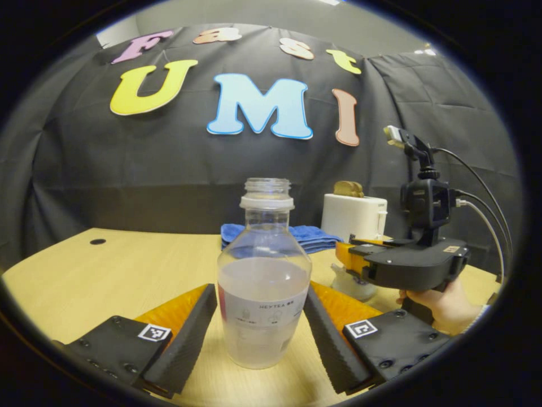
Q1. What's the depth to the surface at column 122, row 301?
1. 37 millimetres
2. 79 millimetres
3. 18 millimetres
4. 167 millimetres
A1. 4.

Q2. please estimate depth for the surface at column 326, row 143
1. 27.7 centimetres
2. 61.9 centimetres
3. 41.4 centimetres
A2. 2.

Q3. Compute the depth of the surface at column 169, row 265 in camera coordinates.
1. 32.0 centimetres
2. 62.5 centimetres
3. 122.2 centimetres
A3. 1.

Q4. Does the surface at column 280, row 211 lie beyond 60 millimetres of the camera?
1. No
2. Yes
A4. 2.

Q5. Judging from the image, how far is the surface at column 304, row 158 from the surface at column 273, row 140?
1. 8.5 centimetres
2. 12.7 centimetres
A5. 2.

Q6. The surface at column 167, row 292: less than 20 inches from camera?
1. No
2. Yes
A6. 2.

